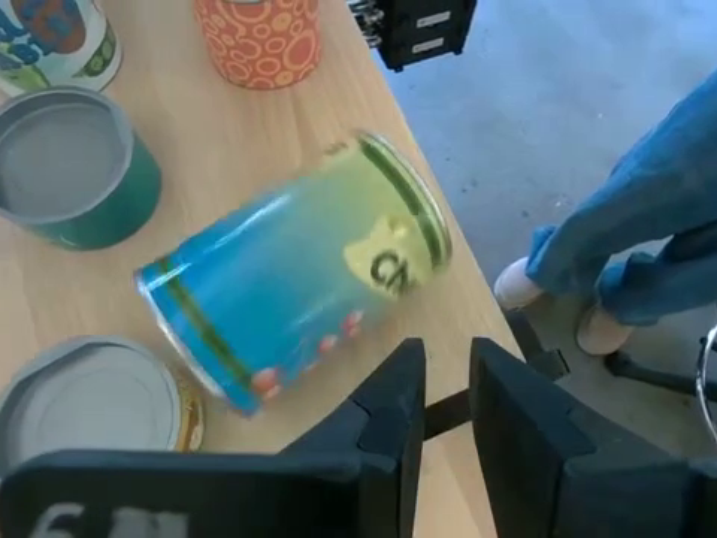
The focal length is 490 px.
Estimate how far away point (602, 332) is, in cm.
111.8
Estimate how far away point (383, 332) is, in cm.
22.3
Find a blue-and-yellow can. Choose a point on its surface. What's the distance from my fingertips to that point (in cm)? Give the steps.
Where the fingertips would meet: at (443, 358), depth ≈ 11.0 cm
Blue-and-yellow can: at (272, 284), depth ≈ 16.1 cm
Ahead = object depth - fingertip depth = 16.1 - 11.0 = 5.1 cm
Right of the fingertips ≈ -5.2 cm
Down from the fingertips ≈ -1.5 cm
Total distance = √(ahead² + right² + down²) = √(5.1² + (-5.2)² + (-1.5)²) = 7.4 cm
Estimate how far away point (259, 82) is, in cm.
25.2
